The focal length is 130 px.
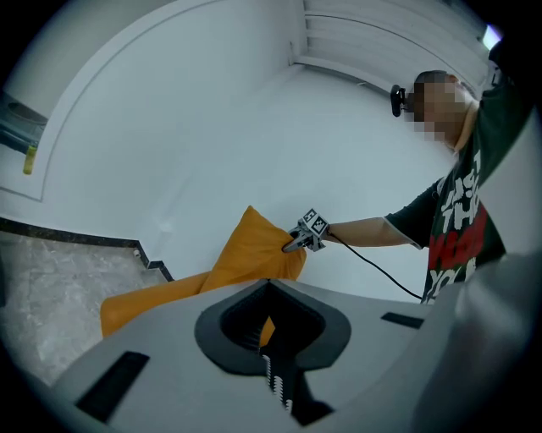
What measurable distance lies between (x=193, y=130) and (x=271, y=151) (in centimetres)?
63.9

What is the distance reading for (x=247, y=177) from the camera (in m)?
0.856

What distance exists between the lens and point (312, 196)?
0.768 m

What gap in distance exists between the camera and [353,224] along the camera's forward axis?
0.438 meters

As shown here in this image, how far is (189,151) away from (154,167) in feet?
0.975

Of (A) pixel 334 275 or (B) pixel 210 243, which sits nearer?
(A) pixel 334 275

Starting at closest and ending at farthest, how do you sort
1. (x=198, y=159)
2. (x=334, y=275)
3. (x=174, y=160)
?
(x=334, y=275) < (x=174, y=160) < (x=198, y=159)

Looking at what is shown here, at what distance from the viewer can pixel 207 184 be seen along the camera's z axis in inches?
35.36

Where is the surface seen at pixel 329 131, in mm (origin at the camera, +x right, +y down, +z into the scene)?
(446, -647, 816)

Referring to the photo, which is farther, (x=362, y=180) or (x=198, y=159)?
(x=198, y=159)

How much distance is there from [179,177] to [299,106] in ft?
3.844

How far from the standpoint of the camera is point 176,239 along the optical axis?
0.883m

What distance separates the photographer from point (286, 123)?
34.69 inches

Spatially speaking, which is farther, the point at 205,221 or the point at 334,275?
the point at 205,221

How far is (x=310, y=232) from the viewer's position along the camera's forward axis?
0.456 m

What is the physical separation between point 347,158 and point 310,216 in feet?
2.070

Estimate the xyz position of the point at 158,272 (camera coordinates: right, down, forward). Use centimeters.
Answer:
(-101.0, 51.2, 88.9)

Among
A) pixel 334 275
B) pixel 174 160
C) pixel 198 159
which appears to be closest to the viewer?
pixel 334 275

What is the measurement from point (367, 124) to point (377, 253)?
1006 millimetres

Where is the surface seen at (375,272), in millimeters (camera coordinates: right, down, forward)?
(654, 350, 625)

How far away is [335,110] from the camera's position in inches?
32.85

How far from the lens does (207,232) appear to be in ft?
2.767

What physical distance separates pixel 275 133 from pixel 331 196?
0.632 m
